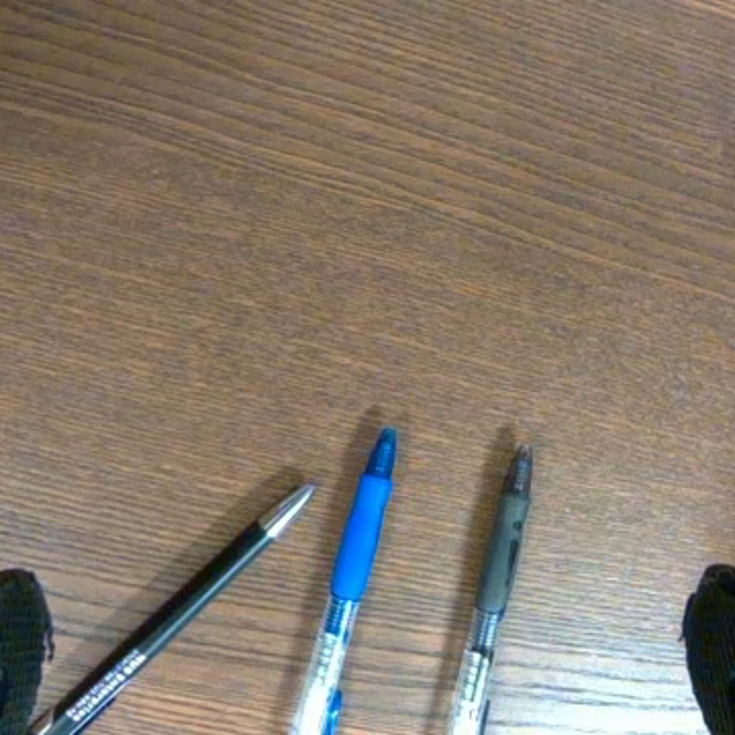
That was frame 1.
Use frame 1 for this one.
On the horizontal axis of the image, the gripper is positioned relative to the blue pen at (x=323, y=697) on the right.
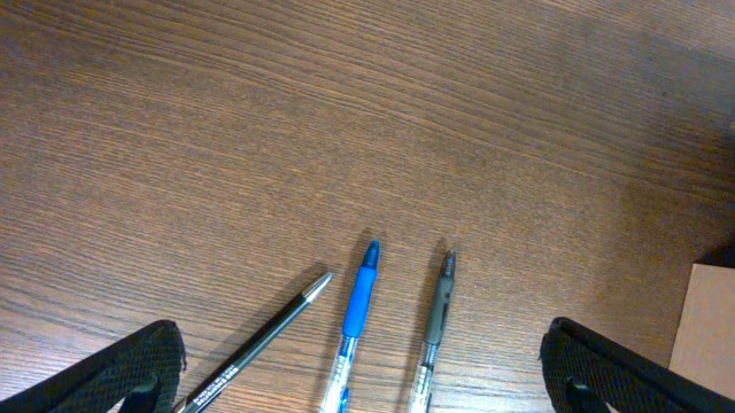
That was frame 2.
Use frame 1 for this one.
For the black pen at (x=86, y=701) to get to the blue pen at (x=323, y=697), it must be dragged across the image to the right.
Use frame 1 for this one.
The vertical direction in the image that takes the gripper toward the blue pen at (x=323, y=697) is down.
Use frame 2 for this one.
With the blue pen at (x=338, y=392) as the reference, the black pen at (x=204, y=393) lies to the left in the picture.
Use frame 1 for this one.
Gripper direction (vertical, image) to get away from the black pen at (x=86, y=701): up.
